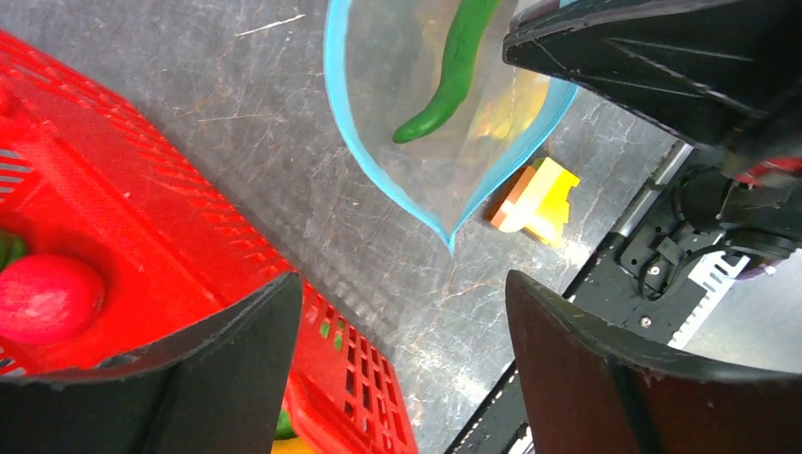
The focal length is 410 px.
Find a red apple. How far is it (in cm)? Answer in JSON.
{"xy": [51, 286], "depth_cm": 34.0}
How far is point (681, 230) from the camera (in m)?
0.400
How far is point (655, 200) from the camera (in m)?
0.408
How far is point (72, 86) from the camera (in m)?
0.286
